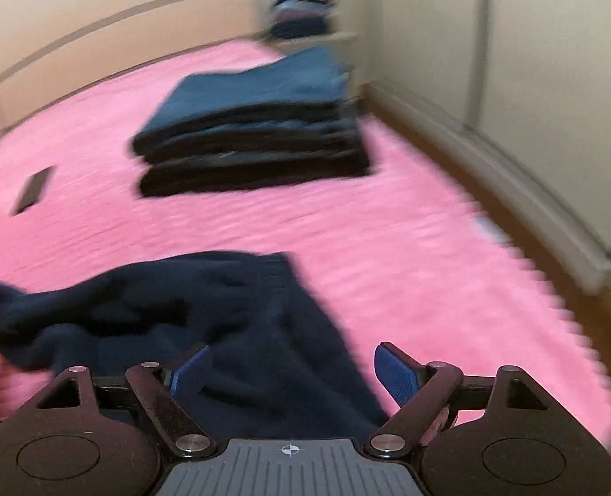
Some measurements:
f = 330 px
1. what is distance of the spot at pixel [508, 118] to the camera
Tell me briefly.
Roughly 99.0 centimetres from the viewpoint.
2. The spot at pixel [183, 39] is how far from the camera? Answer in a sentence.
I'd say 136.2 centimetres.
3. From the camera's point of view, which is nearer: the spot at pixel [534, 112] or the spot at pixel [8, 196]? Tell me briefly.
Closer: the spot at pixel [8, 196]
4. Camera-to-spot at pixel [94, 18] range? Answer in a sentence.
It's about 109.5 centimetres away.
